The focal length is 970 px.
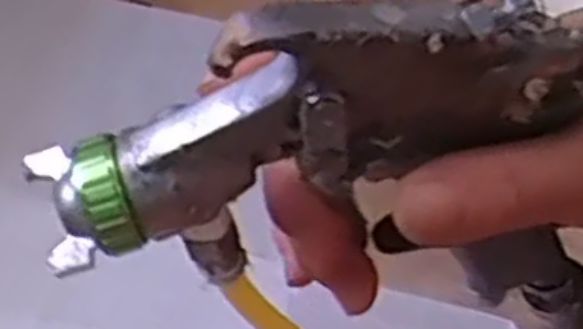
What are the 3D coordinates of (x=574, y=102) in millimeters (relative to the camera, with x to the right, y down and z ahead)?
(68, -15, 253)

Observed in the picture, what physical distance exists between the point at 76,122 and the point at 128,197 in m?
0.485

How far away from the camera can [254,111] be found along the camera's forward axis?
225 millimetres

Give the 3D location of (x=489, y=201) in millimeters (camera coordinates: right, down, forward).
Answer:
(45, 8, 239)

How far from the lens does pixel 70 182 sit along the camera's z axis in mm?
237

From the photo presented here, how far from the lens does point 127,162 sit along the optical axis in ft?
0.756

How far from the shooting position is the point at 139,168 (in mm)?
230

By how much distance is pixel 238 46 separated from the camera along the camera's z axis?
0.207 metres

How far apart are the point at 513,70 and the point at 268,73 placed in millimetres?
59

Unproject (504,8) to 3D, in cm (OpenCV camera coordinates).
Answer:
(4.6, -3.5, 22.7)

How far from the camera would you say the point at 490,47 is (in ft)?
0.747

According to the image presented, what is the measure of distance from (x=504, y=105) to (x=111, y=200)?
9.6 centimetres

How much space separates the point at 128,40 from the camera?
72.7 centimetres

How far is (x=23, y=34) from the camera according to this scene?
2.336 feet

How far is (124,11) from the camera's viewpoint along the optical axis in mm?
756
